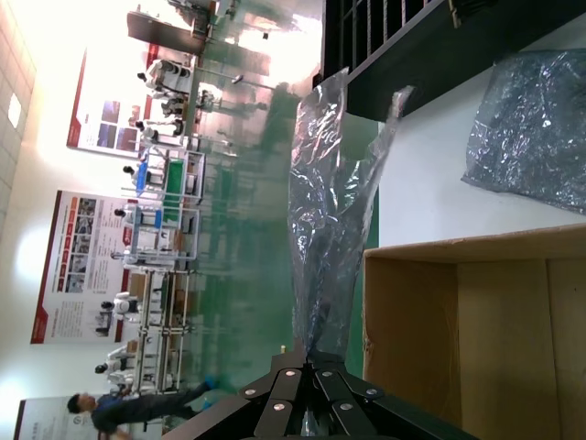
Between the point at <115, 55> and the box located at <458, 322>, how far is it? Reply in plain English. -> Looks like 310.7 in.
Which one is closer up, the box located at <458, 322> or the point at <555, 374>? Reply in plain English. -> It looks like the point at <555, 374> is nearer.
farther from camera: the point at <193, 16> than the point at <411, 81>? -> Yes
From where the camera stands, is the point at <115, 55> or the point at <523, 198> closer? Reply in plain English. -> Looks like the point at <523, 198>.
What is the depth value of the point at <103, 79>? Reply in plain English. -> 262.0 in, roughly.
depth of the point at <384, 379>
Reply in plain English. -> It's about 16.7 in away.
